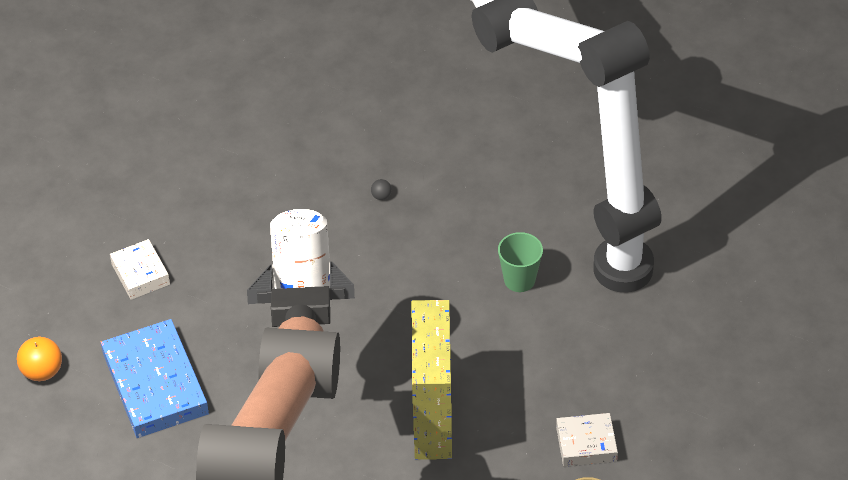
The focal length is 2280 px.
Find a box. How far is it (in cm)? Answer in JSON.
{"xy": [586, 439], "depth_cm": 357.0}
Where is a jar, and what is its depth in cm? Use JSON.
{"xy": [300, 249], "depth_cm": 338.4}
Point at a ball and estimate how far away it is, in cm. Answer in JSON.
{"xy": [381, 189], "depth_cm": 390.3}
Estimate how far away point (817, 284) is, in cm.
379.4
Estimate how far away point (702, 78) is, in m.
4.102
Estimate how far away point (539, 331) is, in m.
3.742
